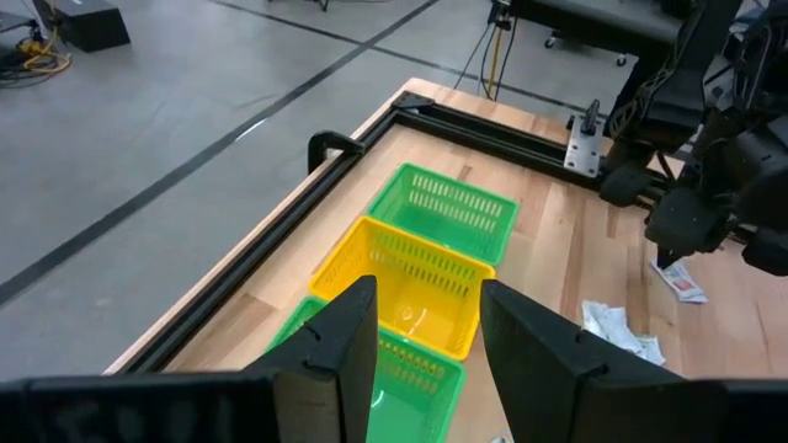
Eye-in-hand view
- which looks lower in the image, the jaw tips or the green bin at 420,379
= the green bin at 420,379
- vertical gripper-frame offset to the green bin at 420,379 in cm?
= down by 19.2
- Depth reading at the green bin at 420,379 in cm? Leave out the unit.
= 35.0
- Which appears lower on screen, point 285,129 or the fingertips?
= the fingertips
